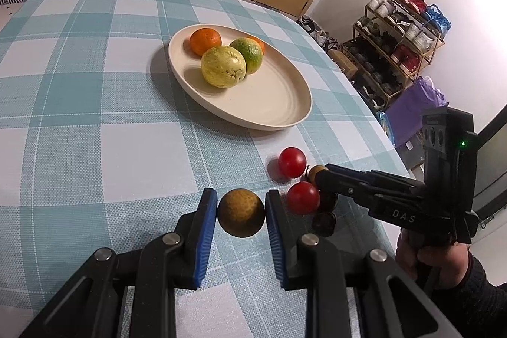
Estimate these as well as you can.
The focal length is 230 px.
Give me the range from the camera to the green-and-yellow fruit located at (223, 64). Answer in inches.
9.4 in

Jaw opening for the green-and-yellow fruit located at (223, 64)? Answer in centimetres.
5.0 cm

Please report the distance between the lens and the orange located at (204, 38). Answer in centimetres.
27.9 cm

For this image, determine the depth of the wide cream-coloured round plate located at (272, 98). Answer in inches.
12.3 in

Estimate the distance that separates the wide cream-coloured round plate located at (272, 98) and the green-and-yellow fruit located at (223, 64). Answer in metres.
0.101 m

